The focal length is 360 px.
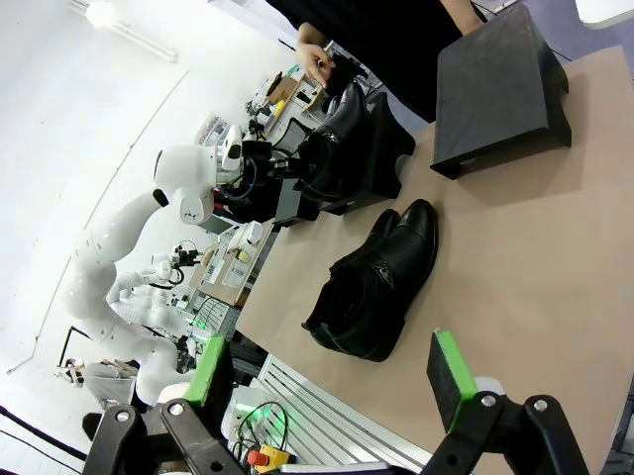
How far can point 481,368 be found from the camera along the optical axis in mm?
353

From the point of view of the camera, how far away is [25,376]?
3.57m

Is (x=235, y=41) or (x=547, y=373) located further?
(x=235, y=41)

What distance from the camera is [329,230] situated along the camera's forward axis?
93.6 cm

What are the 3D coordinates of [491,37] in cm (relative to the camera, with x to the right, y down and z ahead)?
(27.0, -32.0, 44.4)

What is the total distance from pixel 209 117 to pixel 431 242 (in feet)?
16.85

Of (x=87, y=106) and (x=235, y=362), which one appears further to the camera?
(x=87, y=106)

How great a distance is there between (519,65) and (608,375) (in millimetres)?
393

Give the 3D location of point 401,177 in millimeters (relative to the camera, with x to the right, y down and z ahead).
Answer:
(178, -140, 737)

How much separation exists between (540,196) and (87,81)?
18.265ft

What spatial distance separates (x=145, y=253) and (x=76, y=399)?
2.40 metres

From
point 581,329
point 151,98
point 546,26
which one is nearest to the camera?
point 581,329

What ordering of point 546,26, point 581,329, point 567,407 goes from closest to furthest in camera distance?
1. point 567,407
2. point 581,329
3. point 546,26

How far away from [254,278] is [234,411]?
3.982ft

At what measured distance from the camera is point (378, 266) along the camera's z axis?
500mm

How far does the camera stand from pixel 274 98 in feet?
13.96

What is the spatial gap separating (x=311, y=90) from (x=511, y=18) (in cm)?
414.5

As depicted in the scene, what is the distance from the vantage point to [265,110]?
4379 mm

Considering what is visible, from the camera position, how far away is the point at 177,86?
184.53 inches

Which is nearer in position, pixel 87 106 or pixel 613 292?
pixel 613 292

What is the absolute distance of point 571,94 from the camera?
1.309 feet

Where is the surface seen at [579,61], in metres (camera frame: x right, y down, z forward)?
(0.408, -0.284, 0.398)

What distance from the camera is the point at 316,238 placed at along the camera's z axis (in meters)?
0.98
